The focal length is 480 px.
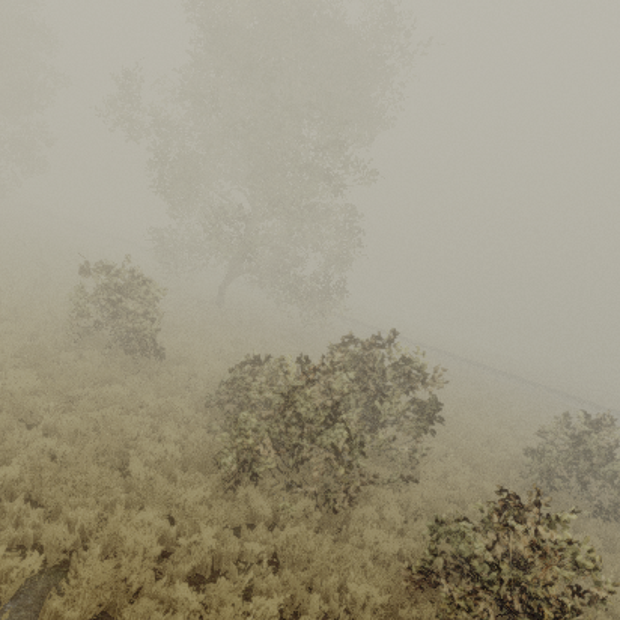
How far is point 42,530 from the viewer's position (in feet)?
21.8

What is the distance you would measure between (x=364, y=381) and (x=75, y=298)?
27.7 feet

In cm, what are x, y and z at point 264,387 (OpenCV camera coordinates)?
(-89, 156, 960)

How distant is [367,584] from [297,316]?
29488mm

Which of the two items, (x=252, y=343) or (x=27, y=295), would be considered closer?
(x=27, y=295)

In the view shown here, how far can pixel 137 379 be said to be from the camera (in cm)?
1300

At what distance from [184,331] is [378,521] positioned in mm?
12533

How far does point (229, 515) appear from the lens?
27.1 ft

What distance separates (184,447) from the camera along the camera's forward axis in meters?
10.4

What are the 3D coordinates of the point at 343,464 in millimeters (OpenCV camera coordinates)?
(666, 2958, 9146)

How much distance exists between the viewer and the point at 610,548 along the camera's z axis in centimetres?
1196

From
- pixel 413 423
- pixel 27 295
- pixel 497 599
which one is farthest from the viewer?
pixel 27 295

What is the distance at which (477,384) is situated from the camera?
1175 inches

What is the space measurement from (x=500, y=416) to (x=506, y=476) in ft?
28.1

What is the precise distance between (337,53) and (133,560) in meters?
23.0

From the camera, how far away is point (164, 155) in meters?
23.6

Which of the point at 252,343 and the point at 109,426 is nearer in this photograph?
the point at 109,426

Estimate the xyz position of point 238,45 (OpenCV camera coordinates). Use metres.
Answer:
(-3.11, -11.66, 21.57)

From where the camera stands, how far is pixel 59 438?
348 inches

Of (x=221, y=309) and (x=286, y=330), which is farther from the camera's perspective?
(x=286, y=330)

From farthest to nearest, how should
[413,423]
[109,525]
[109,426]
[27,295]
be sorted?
[27,295] → [413,423] → [109,426] → [109,525]

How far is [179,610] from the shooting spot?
19.0 ft
